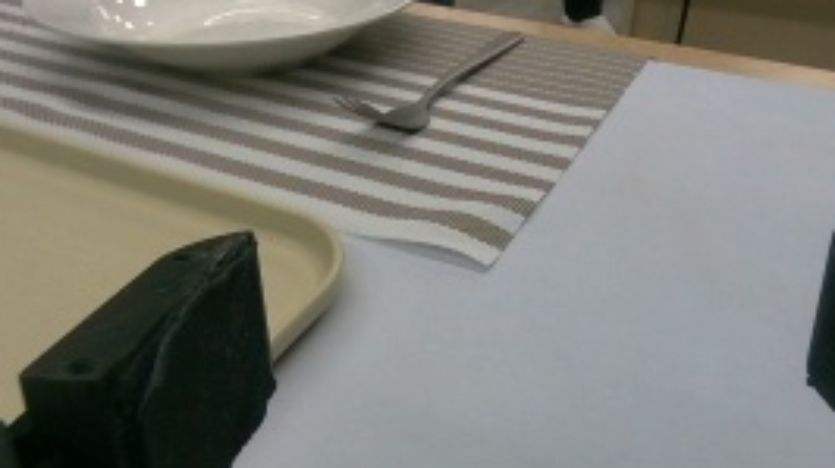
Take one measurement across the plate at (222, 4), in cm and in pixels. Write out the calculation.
Physical size ≈ 19.3 cm
Edge pixels: (23, 4), (406, 4)
Apparent size = 406 - 23 = 383 px
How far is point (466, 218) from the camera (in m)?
0.263
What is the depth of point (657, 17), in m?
1.484
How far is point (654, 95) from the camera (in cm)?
37.2
